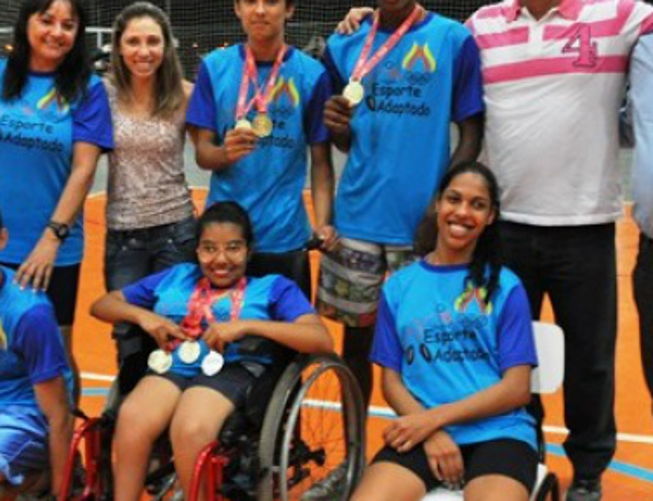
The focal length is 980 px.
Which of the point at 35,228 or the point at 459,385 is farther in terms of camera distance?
the point at 35,228

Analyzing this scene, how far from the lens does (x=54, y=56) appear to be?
9.78 ft

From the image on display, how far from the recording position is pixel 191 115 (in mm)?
2961

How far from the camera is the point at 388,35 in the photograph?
2.82 metres

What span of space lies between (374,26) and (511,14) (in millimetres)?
400

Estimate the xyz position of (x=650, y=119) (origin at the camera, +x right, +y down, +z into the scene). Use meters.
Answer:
(0.85, -0.34, 2.52)

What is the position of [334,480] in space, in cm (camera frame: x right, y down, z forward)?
(3, 70, 305)

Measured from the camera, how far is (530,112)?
2.69 metres

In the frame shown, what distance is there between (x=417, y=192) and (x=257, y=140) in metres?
0.49

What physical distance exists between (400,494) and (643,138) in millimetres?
1108

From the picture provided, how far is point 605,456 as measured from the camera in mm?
2999

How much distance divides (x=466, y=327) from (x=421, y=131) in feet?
1.99

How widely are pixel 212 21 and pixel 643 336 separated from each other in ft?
44.5

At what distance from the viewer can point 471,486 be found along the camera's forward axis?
2.29 meters

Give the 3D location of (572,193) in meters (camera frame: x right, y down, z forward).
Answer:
(0.69, -0.16, 2.71)

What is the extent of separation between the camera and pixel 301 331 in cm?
262

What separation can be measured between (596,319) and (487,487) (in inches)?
32.1

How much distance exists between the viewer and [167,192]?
10.2 feet

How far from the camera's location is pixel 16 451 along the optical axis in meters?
2.87

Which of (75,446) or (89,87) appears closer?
(75,446)
